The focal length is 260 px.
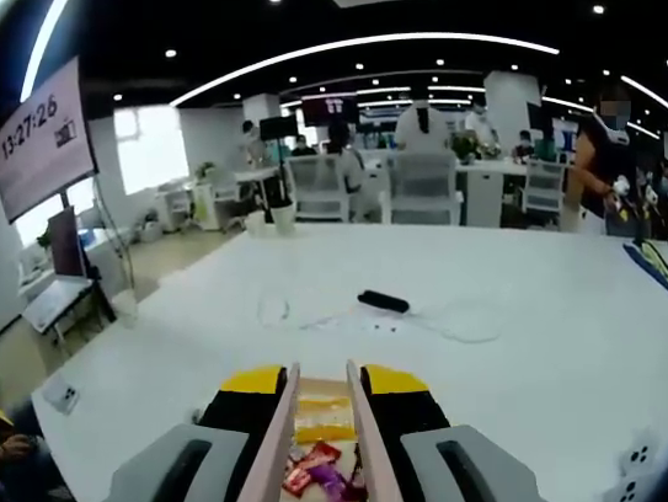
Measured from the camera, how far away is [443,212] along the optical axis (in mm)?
1564

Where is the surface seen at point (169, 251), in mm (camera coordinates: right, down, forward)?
(-2418, 20, 3288)

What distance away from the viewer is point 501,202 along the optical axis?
2298mm

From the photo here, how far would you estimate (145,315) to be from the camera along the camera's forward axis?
0.565 meters

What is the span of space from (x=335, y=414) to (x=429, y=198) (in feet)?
4.899

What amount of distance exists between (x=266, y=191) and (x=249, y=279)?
11.178 ft

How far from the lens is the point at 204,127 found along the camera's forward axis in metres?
5.042

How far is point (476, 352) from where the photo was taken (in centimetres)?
38.2

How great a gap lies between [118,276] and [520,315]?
262.3 cm

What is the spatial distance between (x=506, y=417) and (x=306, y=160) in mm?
1931

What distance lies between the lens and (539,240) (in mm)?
725

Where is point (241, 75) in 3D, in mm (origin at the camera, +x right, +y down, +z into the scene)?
(-1927, -3725, 4366)

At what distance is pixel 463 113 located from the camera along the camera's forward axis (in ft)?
15.807

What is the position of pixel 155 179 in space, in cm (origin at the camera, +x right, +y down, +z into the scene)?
(-352.0, -141.7, 414.1)

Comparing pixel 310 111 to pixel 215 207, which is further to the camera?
pixel 215 207

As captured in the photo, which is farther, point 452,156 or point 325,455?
point 452,156

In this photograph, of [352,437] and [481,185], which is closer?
[352,437]

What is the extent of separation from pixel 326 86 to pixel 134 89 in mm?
4340

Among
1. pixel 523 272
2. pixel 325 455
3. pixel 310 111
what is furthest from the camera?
pixel 310 111

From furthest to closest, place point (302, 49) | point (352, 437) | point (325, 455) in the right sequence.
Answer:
point (302, 49), point (352, 437), point (325, 455)

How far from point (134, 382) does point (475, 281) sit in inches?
31.43

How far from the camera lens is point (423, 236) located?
862 mm

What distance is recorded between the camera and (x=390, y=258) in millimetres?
740
